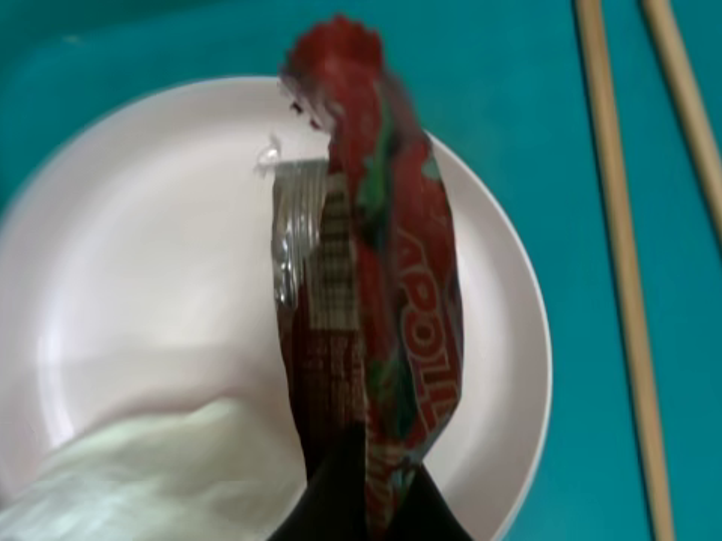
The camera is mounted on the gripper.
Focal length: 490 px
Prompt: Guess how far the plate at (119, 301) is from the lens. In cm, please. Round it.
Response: Depth: 17 centimetres.

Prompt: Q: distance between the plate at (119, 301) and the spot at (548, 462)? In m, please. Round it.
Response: About 0.16 metres.

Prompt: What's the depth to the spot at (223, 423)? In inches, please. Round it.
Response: Maybe 6 inches.

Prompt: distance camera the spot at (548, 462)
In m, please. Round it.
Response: 0.17 metres, roughly.

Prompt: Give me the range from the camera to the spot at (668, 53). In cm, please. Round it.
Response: About 16 centimetres.

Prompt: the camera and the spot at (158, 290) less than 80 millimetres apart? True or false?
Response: false

